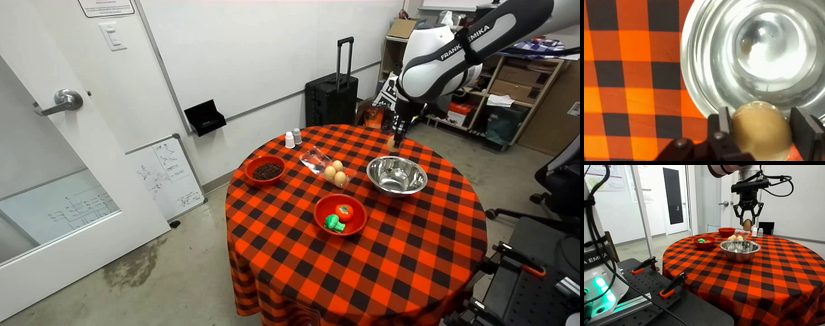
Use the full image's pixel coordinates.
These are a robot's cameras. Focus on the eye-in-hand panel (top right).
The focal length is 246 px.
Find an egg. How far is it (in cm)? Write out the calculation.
Location: (762, 136)
Endpoints: (737, 109), (789, 157)
Span in pixels = sqrt((789 - 737)^2 + (157 - 109)^2) = 71 px
Real span: about 4.5 cm
Depth = focal length * real span / span in pixels = 246 * 4.5 / 71 = 15.6 cm
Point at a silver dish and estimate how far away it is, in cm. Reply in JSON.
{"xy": [774, 61], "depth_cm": 32.0}
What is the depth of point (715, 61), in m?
0.29
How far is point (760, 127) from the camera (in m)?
0.15
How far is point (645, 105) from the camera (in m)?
0.36
